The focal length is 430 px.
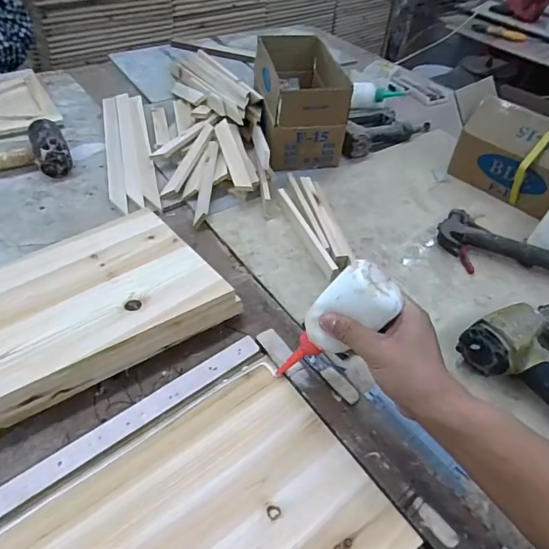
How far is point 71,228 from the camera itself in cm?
67.1

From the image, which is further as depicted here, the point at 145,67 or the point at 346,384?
the point at 145,67

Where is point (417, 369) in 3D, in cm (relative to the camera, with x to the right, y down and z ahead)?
(12.6, 8.4, 37.7)

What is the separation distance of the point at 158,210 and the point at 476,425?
558 millimetres

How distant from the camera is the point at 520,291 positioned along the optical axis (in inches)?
24.44

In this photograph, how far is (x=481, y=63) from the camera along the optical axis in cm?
237.7

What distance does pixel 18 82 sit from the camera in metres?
0.909

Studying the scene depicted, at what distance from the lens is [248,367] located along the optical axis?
1.646 ft

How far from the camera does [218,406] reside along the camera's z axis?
46.4cm

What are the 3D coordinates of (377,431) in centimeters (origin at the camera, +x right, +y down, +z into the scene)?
(11.1, 17.0, 46.2)

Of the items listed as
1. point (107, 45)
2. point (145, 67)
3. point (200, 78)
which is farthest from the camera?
point (107, 45)

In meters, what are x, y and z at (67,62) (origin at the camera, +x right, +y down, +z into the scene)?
(-0.679, -0.695, 1.405)

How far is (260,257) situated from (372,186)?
282 mm

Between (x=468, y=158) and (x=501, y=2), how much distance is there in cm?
137.2

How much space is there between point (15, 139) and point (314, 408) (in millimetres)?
738

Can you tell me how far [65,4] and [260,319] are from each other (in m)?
1.301

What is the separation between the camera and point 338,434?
1.459 feet

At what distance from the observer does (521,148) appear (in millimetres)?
718

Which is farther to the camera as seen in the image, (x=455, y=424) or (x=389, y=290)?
(x=389, y=290)

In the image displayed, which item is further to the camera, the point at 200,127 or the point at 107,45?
the point at 107,45

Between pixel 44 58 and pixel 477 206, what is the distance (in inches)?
57.88

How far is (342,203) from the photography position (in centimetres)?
75.1

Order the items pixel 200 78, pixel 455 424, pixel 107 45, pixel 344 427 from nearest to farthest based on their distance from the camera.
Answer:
pixel 455 424
pixel 344 427
pixel 200 78
pixel 107 45
